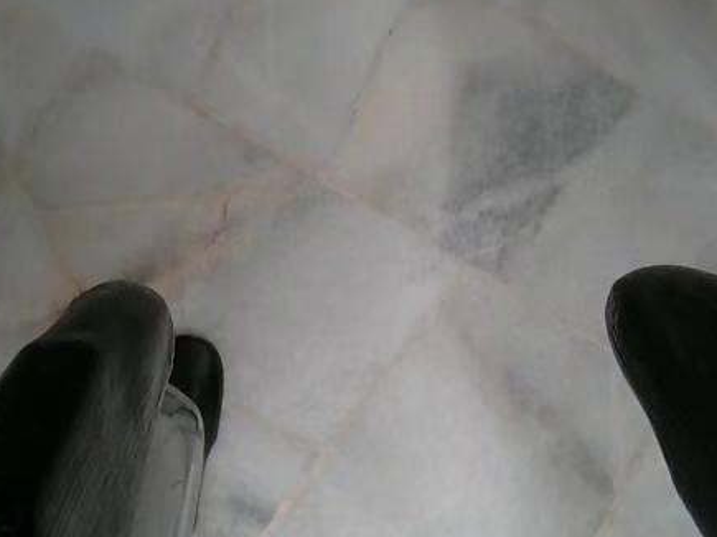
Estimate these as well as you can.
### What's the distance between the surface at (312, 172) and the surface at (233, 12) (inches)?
6.8 inches.

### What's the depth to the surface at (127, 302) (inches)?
3.5 inches.

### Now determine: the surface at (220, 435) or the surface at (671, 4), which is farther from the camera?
The surface at (671, 4).

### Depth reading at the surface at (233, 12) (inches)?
25.2 inches.

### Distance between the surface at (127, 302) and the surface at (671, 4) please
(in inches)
30.9 inches.

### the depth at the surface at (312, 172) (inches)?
25.5 inches.

